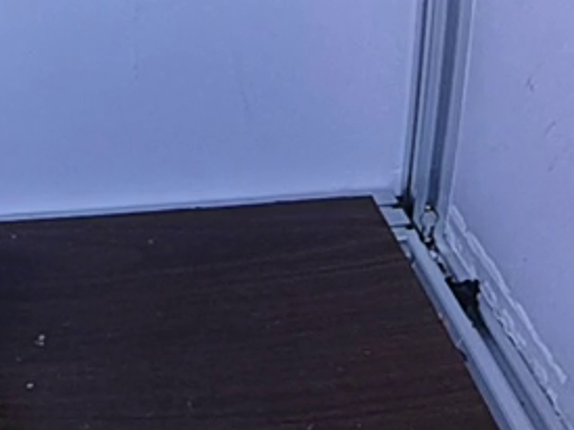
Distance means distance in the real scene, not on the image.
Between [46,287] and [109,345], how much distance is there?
69 millimetres

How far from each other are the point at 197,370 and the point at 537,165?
0.216 metres

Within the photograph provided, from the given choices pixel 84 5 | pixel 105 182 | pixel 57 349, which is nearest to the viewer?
pixel 57 349

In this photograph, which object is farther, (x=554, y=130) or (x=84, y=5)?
(x=84, y=5)

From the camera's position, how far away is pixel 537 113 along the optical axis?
14.81 inches

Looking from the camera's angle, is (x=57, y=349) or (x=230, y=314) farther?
(x=230, y=314)

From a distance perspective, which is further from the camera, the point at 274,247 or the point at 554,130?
the point at 274,247

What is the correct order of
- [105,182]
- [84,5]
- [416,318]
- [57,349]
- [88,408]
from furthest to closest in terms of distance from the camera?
[105,182] → [84,5] → [416,318] → [57,349] → [88,408]

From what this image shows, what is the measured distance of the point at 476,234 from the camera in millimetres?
463

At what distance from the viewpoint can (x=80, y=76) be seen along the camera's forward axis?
44.9 centimetres

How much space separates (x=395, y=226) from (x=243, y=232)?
4.12 inches

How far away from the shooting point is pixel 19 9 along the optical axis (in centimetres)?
41.9

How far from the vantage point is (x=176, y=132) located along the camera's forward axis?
484mm

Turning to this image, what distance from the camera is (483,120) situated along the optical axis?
17.25 inches

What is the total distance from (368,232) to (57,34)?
0.794 ft

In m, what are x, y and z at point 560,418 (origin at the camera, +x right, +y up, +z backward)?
(0.151, -0.112, -0.361)

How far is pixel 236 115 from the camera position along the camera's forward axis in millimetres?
485

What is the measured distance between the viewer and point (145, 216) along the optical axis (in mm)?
476

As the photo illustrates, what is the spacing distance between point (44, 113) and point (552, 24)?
1.068ft

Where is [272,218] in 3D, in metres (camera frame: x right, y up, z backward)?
(-0.010, -0.002, -0.481)

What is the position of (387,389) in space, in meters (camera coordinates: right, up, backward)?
(0.050, -0.086, -0.340)

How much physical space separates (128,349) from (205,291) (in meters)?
0.064

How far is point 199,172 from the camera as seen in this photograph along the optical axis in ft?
1.646
